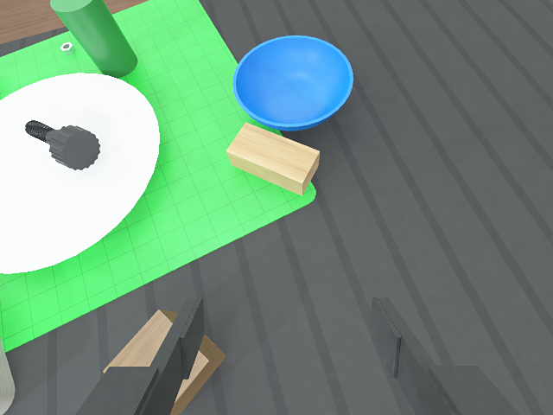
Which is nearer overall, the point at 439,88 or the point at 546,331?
the point at 546,331

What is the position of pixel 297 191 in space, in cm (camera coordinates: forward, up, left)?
(26.3, 1.4, -1.8)

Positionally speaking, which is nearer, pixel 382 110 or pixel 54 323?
pixel 54 323

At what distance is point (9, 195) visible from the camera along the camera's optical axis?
0.937 feet

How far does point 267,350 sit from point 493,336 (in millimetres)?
162

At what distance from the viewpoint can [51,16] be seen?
147.0 cm

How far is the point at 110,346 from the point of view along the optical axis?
23.1 cm

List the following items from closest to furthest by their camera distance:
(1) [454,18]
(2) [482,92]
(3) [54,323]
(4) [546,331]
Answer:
(4) [546,331]
(3) [54,323]
(2) [482,92]
(1) [454,18]

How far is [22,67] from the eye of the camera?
0.360m

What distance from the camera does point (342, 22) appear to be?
1.149ft

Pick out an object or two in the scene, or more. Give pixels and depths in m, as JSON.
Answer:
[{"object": "bowl", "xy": [293, 82], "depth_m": 0.313}, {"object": "nut", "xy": [68, 48], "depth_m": 0.357}, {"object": "bolt", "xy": [67, 143], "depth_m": 0.260}, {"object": "plate", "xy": [60, 195], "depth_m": 0.281}, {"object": "block", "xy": [274, 158], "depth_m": 0.255}, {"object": "cylinder", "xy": [98, 35], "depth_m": 0.295}]

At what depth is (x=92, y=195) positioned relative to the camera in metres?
0.279

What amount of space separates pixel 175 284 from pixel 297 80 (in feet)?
0.759

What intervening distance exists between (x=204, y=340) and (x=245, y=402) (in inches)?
2.04

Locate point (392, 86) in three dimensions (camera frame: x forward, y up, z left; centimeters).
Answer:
(30.9, 12.5, -11.9)

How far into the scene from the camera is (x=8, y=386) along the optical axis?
0.720 feet

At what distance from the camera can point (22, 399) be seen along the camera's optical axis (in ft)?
0.727

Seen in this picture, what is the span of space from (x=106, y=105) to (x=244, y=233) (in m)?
0.205
